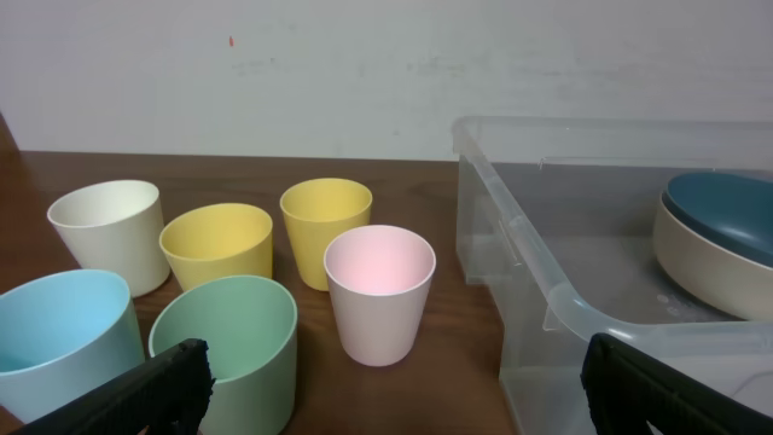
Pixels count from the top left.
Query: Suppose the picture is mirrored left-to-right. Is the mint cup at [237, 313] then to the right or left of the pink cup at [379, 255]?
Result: right
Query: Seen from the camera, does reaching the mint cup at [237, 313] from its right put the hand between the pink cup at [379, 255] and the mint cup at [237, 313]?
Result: yes
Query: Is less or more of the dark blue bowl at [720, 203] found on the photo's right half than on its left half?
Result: more
